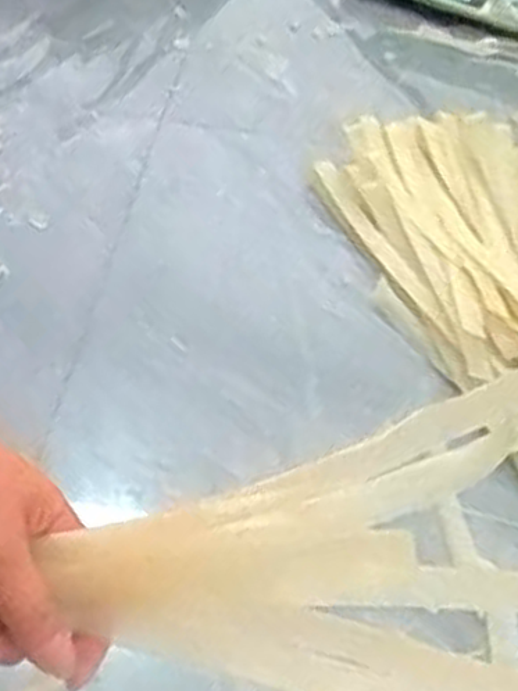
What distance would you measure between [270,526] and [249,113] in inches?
25.36

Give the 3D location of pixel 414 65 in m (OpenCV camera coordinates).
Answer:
(0.177, -0.321, 1.181)

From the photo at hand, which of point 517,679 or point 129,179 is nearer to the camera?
point 517,679

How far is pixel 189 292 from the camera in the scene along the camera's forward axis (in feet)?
2.54

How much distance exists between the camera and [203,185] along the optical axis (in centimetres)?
88.7

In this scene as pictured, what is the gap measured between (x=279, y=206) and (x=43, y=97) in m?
0.27

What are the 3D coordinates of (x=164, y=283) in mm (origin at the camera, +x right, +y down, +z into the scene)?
(-75, -48, 776)

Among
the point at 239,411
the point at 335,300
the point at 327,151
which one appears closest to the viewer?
the point at 239,411

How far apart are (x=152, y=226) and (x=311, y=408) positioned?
0.23 m

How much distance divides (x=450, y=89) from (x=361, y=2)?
6.05 inches

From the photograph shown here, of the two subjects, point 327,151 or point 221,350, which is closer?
point 221,350

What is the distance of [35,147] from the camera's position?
899 millimetres

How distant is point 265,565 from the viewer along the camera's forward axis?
39.6 centimetres

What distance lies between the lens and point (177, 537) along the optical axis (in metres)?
0.40

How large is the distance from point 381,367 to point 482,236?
0.16m

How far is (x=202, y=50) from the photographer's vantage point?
1053mm

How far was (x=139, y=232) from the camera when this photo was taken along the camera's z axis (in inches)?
31.97

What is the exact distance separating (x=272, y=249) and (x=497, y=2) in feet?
1.49

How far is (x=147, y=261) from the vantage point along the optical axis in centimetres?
78.9

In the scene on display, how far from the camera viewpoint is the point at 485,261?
2.613ft

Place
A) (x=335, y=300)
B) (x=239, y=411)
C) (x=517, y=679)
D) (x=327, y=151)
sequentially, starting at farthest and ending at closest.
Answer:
(x=327, y=151)
(x=335, y=300)
(x=239, y=411)
(x=517, y=679)

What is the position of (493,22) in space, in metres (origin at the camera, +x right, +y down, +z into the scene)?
(0.244, -0.338, 1.085)
